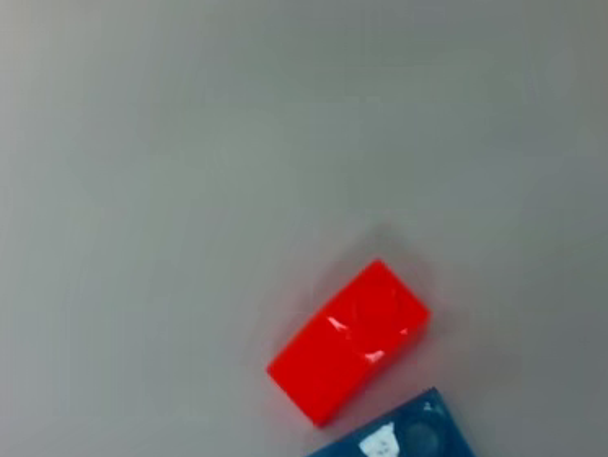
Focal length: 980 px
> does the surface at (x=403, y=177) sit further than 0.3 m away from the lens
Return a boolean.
False
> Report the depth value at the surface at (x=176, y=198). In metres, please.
0.21 m.
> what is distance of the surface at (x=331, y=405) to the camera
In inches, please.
7 in.
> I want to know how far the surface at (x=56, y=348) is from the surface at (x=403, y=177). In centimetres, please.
8 cm.
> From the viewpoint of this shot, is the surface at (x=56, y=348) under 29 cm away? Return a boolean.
True
